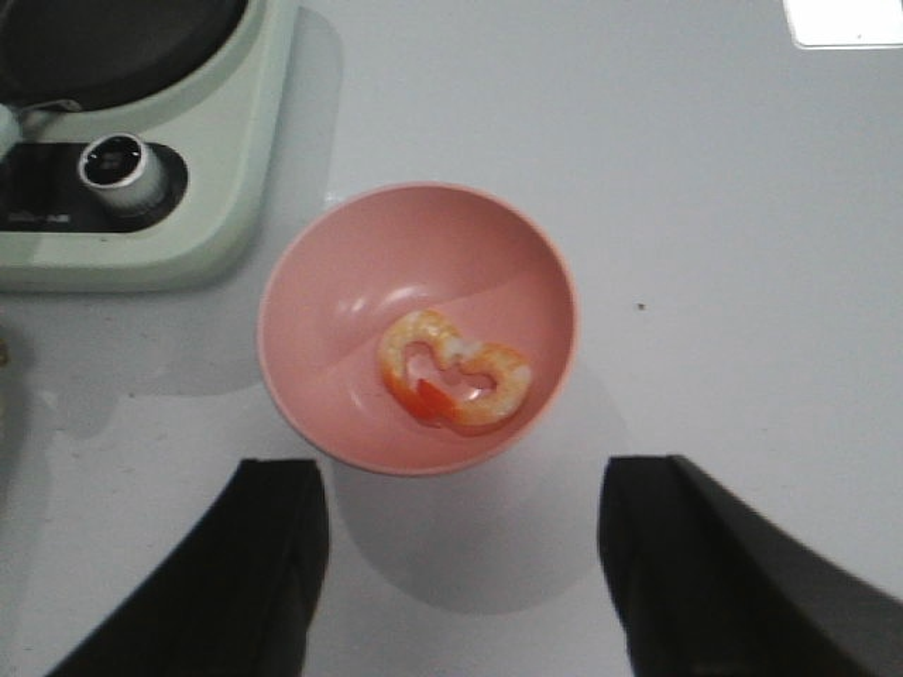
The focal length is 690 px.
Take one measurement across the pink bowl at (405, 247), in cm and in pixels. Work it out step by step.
Real span ≈ 13.1 cm
Edge pixels: (258, 329), (574, 329)
Span in pixels = 574 − 258 = 316 px
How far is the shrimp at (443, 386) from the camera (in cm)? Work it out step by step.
Real span ≈ 4.0 cm
Edge pixels: (429, 418), (465, 342)
Span in pixels = √((465 − 429)² + (418 − 342)²) = 84 px
Distance from the camera = focal length × real span ÷ span in pixels = 690 × 4.0 ÷ 84 = 32.9 cm
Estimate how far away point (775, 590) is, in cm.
7.4
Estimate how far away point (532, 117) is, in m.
0.403
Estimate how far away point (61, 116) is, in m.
0.351
